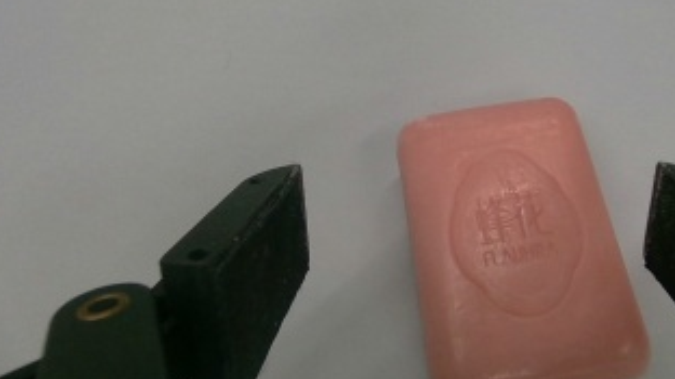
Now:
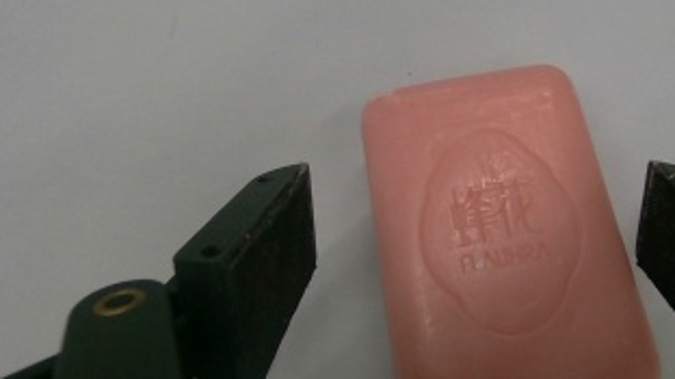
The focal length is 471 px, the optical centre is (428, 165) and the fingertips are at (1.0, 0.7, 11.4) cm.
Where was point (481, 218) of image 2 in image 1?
[501, 222]
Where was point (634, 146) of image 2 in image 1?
[632, 165]
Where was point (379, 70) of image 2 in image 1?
[409, 100]
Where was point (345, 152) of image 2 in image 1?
[379, 169]
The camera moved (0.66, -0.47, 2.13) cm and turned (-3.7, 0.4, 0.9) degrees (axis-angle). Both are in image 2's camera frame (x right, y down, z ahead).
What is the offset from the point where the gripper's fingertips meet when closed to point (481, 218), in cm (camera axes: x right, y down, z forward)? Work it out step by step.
Match in image 1: (501, 222)
Lens distortion: small
Without the rotation = (501, 222) rotated by (3.7, -0.4, -0.9) degrees = (498, 190)
Shift in y = 190 − 218 = -28 px
Pixels from centre = 190 − 165 = 25 px
Depth = (focal length × move down − pixels from centre × move ahead) / shift = (471 × (-0.47) − 25 × 2.13) / (-28) = (-221.37 − 53.25) / (-28) = -274.62 / (-28) = 9.8 cm
Right of the camera = (x − centre x) × depth / focal length = (481 − 428) × 9.8 / 471 = 1.1 cm
Down from the camera = (y − centre y) × depth / focal length = (218 − 165) × 9.8 / 471 = 1.1 cm
From the fingertips = (right, down, depth) − fingertips = (1.1, 1.1, 9.8) − (1.0, 0.7, 11.4) = (0.1, 0.4, -1.6) cm
Between the fingers? yes
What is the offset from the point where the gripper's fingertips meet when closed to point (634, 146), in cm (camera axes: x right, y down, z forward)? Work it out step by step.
Match in image 1: (632, 165)
Lens distortion: small, but the shift is too small to rely on once the turn is undone
Depth ≈ 13.2 cm
Right of the camera = (x − centre x) × depth / focal length = (634 − 428) × 13.2 / 471 = 5.8 cm
Down from the camera = (y − centre y) × depth / focal length = (146 − 165) × 13.2 / 471 = -0.5 cm
From the fingertips = (right, down, depth) − fingertips = (5.8, -0.5, 13.2) − (1.0, 0.7, 11.4) = (4.8, -1.2, 1.8) cm
Between the fingers? no
